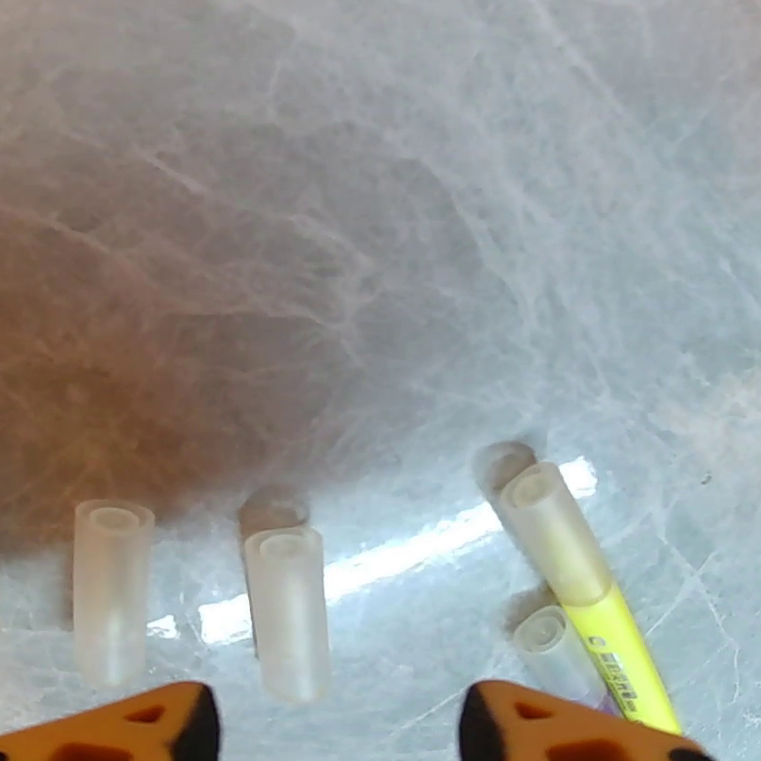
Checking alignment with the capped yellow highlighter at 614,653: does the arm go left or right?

right

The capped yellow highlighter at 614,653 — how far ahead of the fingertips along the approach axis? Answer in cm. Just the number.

3.1

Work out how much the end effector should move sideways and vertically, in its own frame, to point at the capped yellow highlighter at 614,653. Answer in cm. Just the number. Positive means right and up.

(8.3, -4.6)

